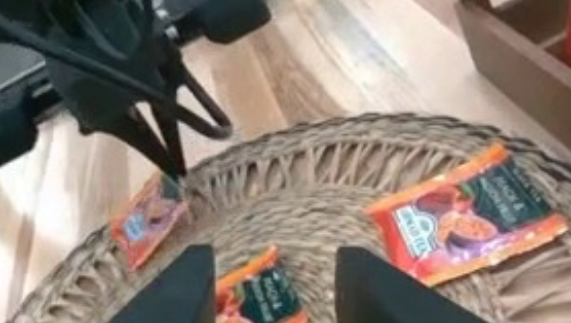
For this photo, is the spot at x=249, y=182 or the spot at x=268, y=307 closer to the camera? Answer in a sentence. Of the spot at x=249, y=182 and the spot at x=268, y=307, the one in front from the camera's view is the spot at x=268, y=307.
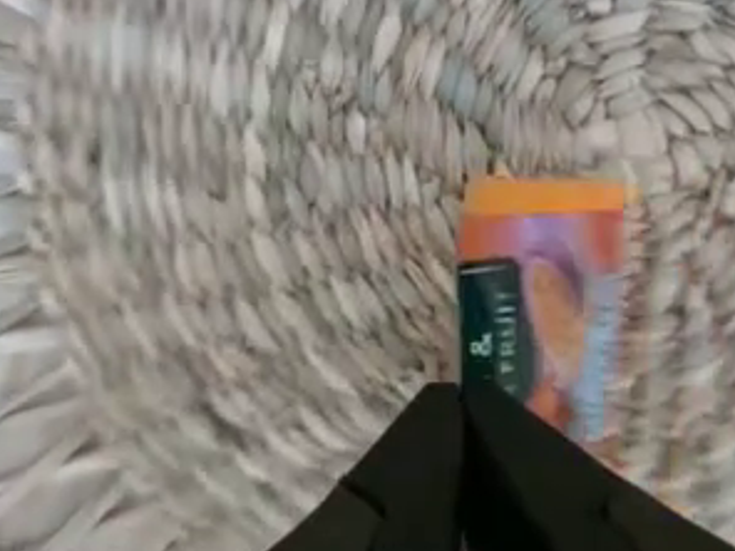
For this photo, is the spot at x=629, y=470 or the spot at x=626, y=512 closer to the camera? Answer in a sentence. Of the spot at x=629, y=470 and the spot at x=626, y=512, the one in front from the camera's view is the spot at x=626, y=512.
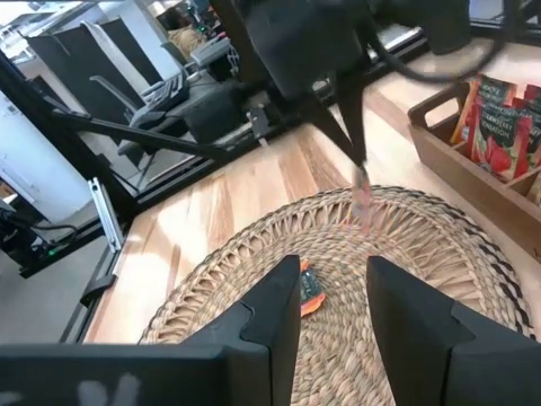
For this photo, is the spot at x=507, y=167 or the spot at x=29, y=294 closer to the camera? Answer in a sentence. Of the spot at x=507, y=167 and the spot at x=29, y=294, the one in front from the camera's view is the spot at x=507, y=167.
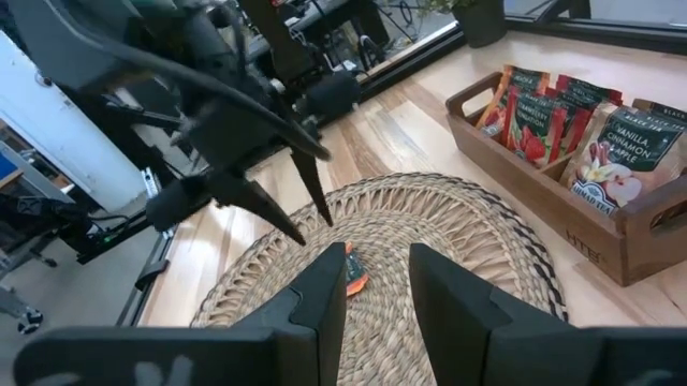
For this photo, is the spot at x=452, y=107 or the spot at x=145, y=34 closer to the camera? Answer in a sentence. Of the spot at x=452, y=107 and the spot at x=145, y=34, the one in front from the camera's view is the spot at x=145, y=34.
